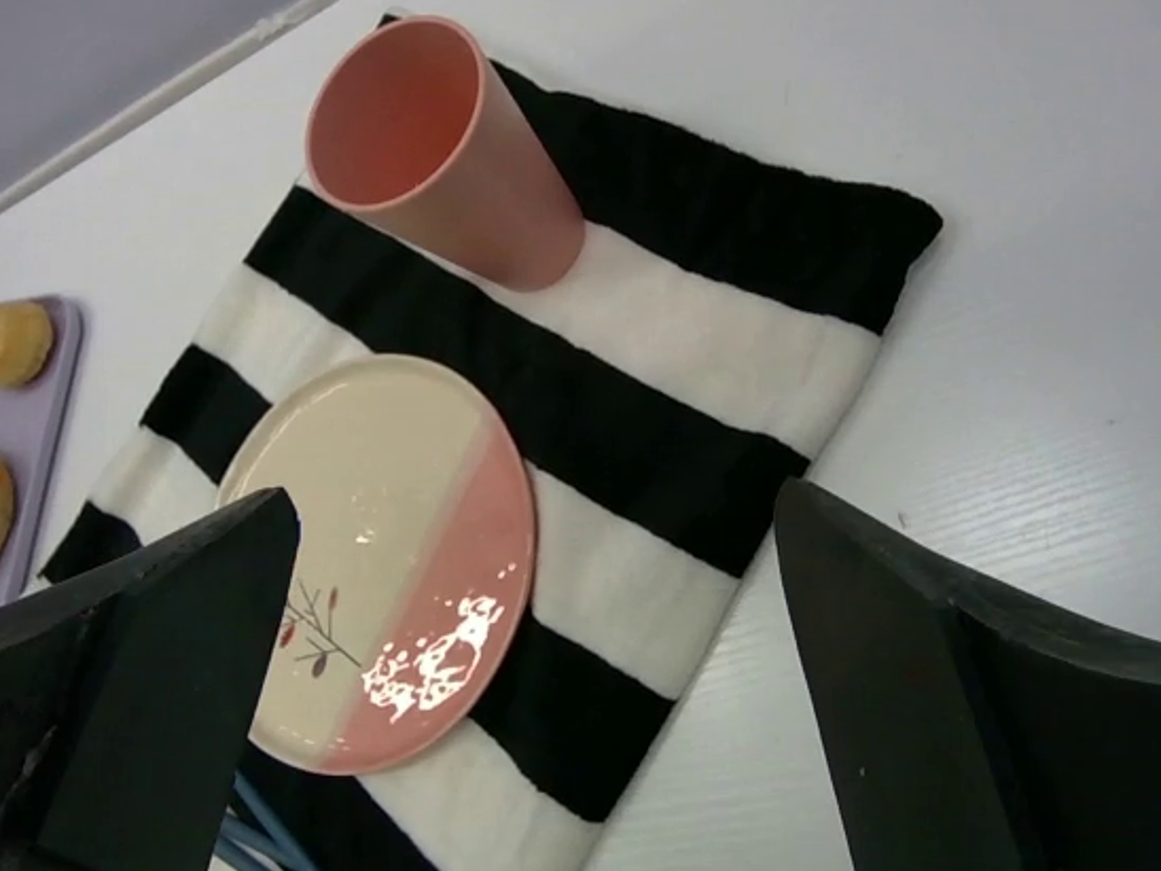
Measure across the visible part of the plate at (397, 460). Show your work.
Actual size ≈ 20.0 cm
Edge pixels: (359, 361), (408, 754)
Size in the image = sqrt((408 - 359)^2 + (754 - 361)^2) = 396 px
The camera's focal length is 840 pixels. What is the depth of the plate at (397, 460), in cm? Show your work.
Depth = focal length * actual size / size in the image = 840 * 20.0 / 396 = 42.4 cm
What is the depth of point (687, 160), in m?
0.401
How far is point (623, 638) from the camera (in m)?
0.356
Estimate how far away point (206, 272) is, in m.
0.554
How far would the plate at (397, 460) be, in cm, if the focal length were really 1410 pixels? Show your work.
Depth = focal length * actual size / size in the image = 1410 * 20.0 / 396 = 71.2 cm
